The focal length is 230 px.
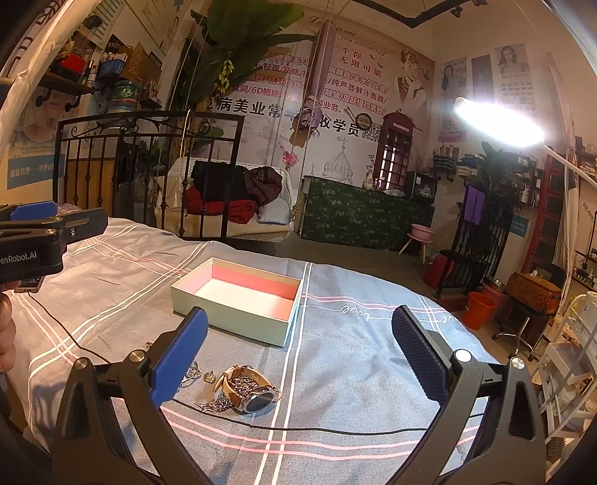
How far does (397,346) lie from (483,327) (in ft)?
6.53

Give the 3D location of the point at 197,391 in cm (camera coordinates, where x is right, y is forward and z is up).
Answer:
(-11.6, 20.5, -17.4)

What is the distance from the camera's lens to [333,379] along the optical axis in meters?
0.27

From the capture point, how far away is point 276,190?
201.2cm

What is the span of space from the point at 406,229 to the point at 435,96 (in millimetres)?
2453

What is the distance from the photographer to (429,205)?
116.94 inches

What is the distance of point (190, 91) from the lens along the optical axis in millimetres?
1715

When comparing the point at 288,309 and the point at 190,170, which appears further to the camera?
the point at 190,170

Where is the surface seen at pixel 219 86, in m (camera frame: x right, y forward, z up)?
(-0.796, 1.847, 1.568)

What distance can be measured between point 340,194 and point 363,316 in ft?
7.75

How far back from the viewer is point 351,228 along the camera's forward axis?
2786 mm

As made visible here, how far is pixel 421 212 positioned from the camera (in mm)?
2941

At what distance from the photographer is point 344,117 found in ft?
9.13

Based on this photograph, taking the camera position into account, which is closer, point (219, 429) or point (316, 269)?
point (219, 429)

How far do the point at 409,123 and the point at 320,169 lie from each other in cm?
165.6

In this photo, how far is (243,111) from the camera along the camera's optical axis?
8.246 feet

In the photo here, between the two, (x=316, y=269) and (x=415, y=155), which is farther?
(x=415, y=155)
